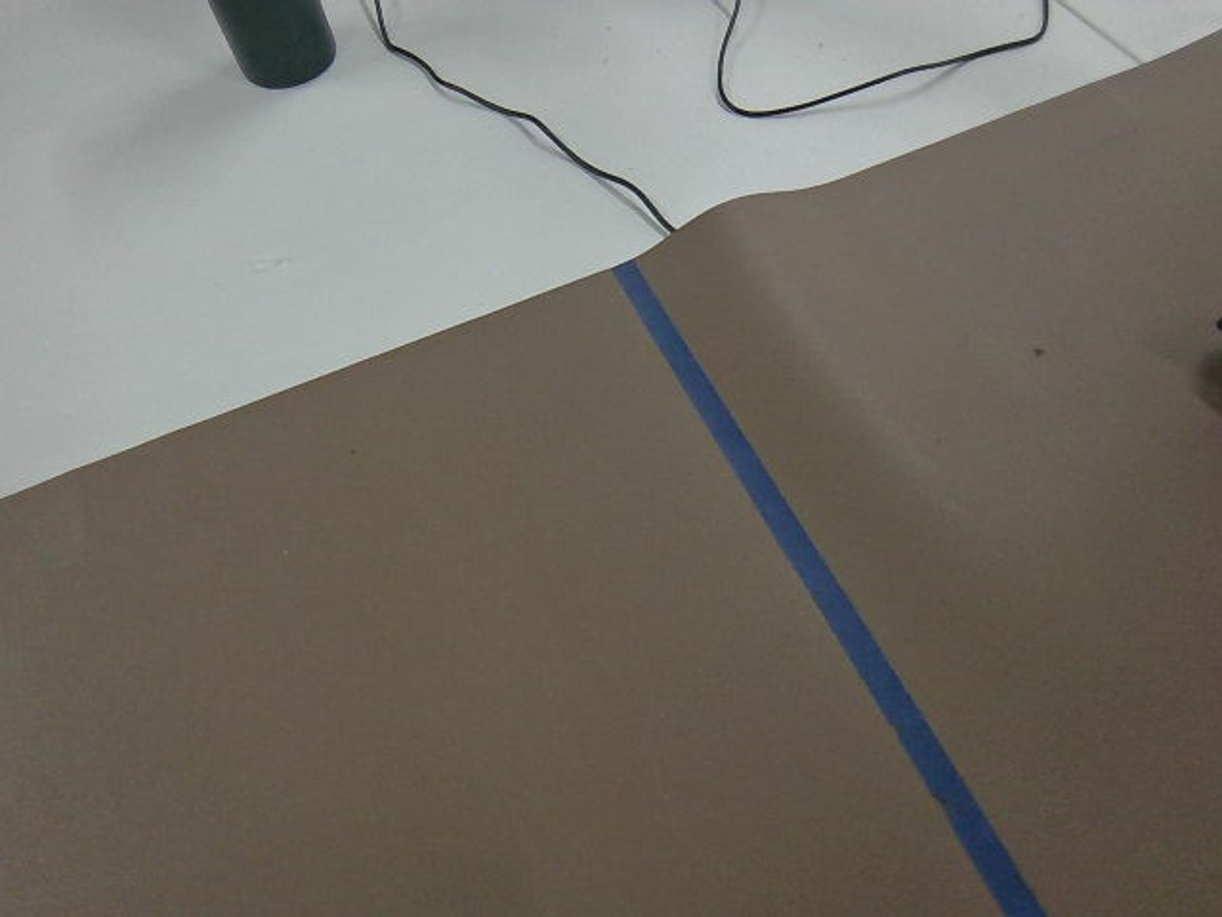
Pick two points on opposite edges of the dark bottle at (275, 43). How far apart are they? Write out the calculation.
Physical size ≈ 6.9 cm
Endpoints: (230, 43), (333, 43)
Size in the image = 333 - 230 = 103 px
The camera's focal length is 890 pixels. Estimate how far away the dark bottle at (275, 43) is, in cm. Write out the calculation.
Depth = focal length · physical size / size in the image = 890 · 6.9 / 103 = 59.6 cm
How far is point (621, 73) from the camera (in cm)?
61.4
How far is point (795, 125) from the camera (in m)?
0.571
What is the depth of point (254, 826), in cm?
26.7
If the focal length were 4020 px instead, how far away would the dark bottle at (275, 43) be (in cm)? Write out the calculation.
Depth = focal length · physical size / size in the image = 4020 · 6.9 / 103 = 269.3 cm
